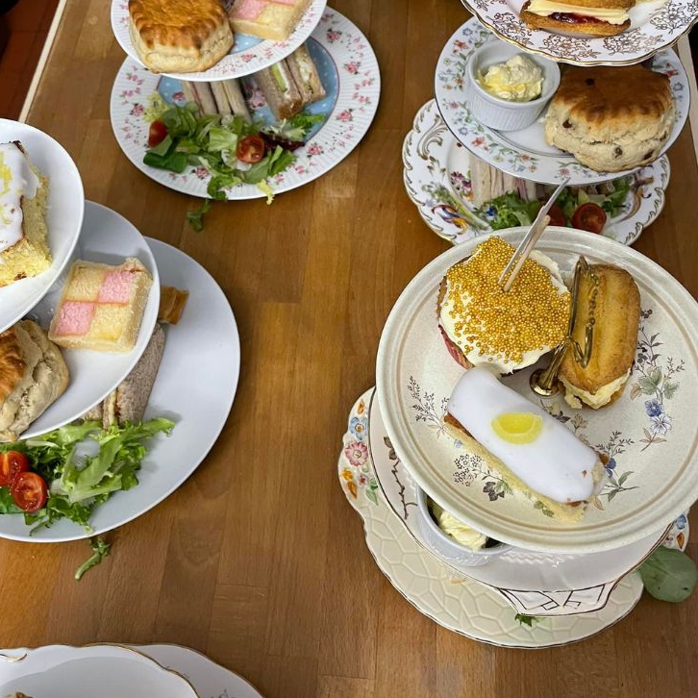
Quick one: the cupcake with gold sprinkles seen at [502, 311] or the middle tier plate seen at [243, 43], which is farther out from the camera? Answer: the middle tier plate
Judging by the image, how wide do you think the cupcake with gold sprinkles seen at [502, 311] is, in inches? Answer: 3.0 inches
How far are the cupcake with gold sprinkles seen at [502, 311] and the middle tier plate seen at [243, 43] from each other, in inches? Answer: 14.6 inches
